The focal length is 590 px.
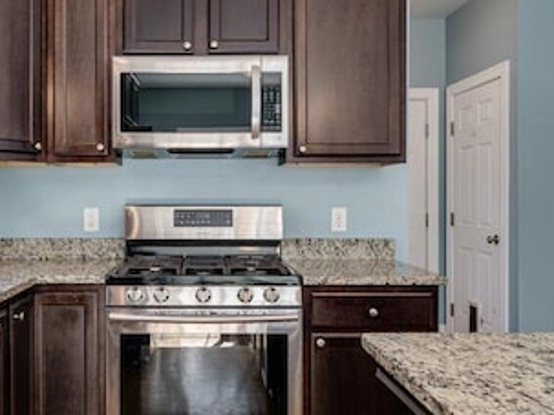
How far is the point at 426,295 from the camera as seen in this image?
2.42 metres

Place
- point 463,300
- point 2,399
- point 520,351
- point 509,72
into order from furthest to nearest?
point 463,300
point 509,72
point 2,399
point 520,351

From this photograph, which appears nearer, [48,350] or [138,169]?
[48,350]

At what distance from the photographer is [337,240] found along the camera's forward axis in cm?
297

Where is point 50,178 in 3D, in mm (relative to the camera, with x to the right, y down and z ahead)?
(-1129, -146, 2801)

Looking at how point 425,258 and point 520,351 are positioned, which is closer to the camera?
point 520,351

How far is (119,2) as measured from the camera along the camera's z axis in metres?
2.49

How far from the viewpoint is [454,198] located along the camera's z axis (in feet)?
15.8

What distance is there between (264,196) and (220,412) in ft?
3.59

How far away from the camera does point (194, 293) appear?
2248 mm

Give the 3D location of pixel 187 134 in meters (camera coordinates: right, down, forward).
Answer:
(-0.39, -0.31, 2.48)

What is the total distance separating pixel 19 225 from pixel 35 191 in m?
0.19

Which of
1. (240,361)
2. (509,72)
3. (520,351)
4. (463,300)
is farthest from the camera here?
(463,300)

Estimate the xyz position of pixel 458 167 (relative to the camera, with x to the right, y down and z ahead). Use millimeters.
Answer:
(1362, -310, 4774)

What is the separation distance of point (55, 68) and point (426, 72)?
336 centimetres

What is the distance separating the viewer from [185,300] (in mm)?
2245

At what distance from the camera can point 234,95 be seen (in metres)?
2.52

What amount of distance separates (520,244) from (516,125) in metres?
0.74

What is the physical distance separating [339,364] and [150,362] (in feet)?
2.42

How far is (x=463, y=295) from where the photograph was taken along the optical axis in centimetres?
470

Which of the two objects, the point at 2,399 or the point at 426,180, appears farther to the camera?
the point at 426,180

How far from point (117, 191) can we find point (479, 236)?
8.97 ft

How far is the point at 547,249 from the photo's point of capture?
3.91m
